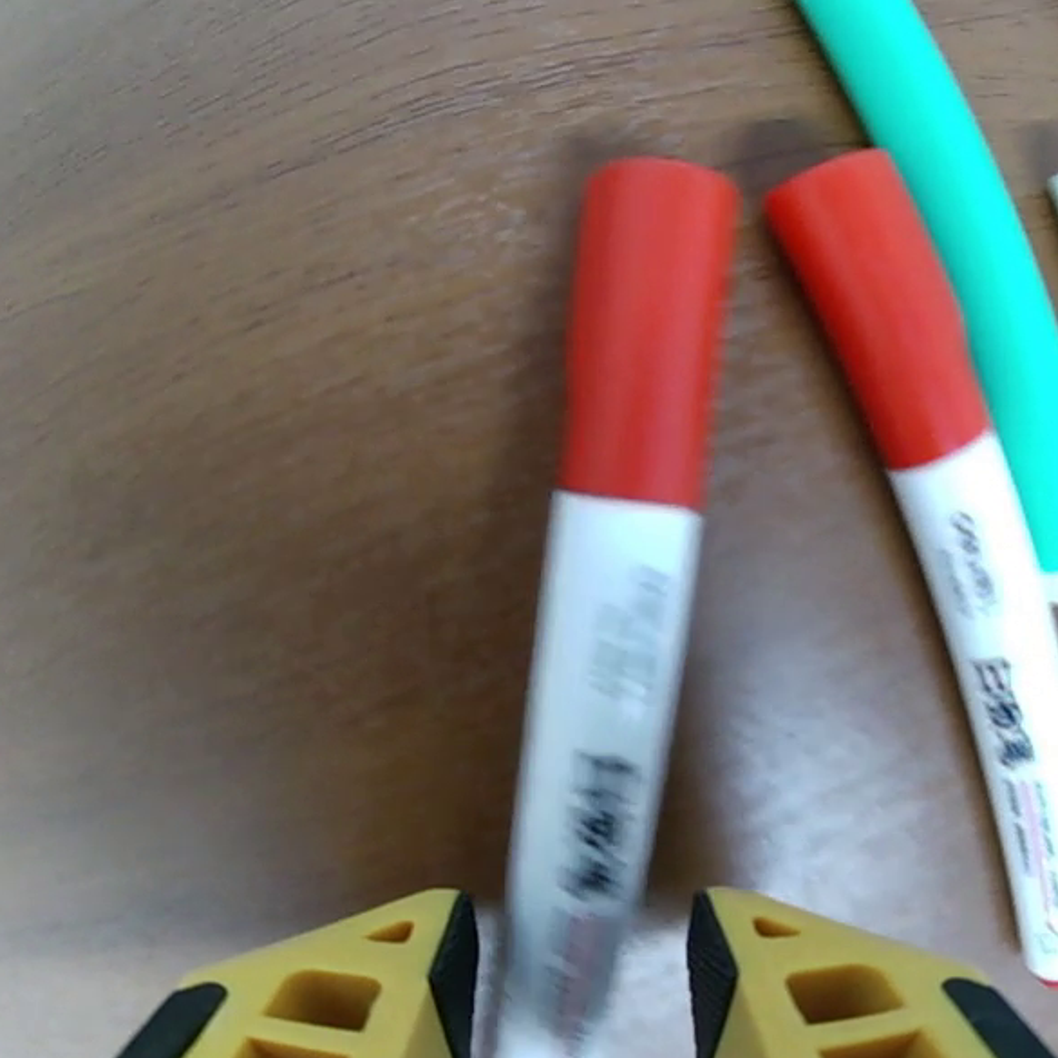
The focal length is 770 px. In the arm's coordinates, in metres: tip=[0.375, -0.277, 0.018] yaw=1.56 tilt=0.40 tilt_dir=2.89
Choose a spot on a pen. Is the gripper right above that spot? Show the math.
Pen: pixel (845, 221)
Spot straight below the gripper: (608, 912)
Error right in the picture ≈ 0.026 m
Error up in the picture ≈ 0.085 m
Picture right, in the arm's axes = (cos(yaw), sin(yaw)) = (cos(1.56), sin(1.56)) = (0.011, 1.000)
Picture up, in the arm's axes = (-sin(yaw), cos(yaw)) = (-1.000, 0.011)
Move = error right * picture right + error up * picture up = 0.026 * (0.011, 1.000) + 0.085 * (-1.000, 0.011) = (-0.085, 0.027) m
Target = tip + move = (0.375, -0.277) + (-0.085, 0.027) = (0.290, -0.250) m
Length of the move = sqrt((-0.085)^2 + 0.027^2) = 0.089 m
Lined up (within 0.02 m)? 0.089 >= 0.02, so no
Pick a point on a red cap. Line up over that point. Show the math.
Red cap: pixel (655, 236)
Spot straight below the gripper: (608, 912)
Error right in the picture ≈ 0.003 m
Error up in the picture ≈ 0.081 m
Picture right, in the arm's axes = (cos(yaw), sin(yaw)) = (cos(1.56), sin(1.56)) = (0.011, 1.000)
Picture up, in the arm's axes = (-sin(yaw), cos(yaw)) = (-1.000, 0.011)
Move = error right * picture right + error up * picture up = 0.003 * (0.011, 1.000) + 0.081 * (-1.000, 0.011) = (-0.081, 0.004) m
Target = tip + move = (0.375, -0.277) + (-0.081, 0.004) = (0.294, -0.273) m
Length of the move = sqrt((-0.081)^2 + 0.004^2) = 0.081 m
Already lined up (within 0.02 m)? 0.081 >= 0.02, so no
